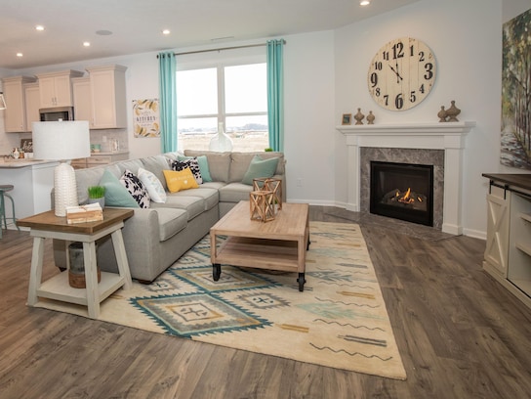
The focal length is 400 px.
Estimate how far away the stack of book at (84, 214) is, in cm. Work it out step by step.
Edge pixels: (66, 216), (102, 211)
True span ≈ 25.7 cm
Span in the image = √((102 - 66)² + (216 - 211)²) = 36 px
Distance = focal length · true span / span in the image = 400 · 25.7 / 36 = 285.6 cm
